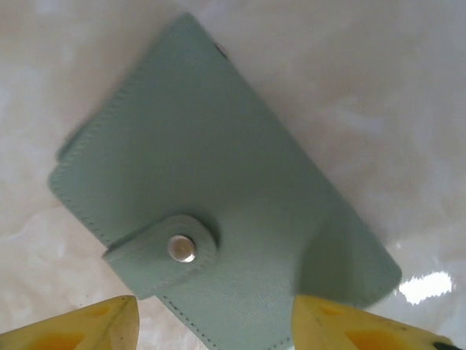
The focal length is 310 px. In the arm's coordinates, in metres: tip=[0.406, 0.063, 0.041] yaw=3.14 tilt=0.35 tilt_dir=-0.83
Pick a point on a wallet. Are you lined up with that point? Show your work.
Wallet: at (186, 163)
Where the gripper would land: (226, 283)
Offset right in the image: about -0.013 m
Offset up in the image: about 0.042 m
Image right, in the arm's axes = (cos(yaw), sin(yaw)) = (cos(3.14), sin(3.14)) = (-1.000, 0.002)
Image up, in the arm's axes = (-sin(yaw), cos(yaw)) = (-0.002, -1.000)
Move = offset right * image right + offset up * image up = -0.013 * (-1.000, 0.002) + 0.042 * (-0.002, -1.000) = (0.013, -0.042) m
Target = tip + move = (0.406, 0.063) + (0.013, -0.042) = (0.419, 0.021) m
Length of the move = sqrt(0.013^2 + (-0.042)^2) = 0.044 m
Lined up (within 0.02 m)? 0.044 >= 0.02, so no
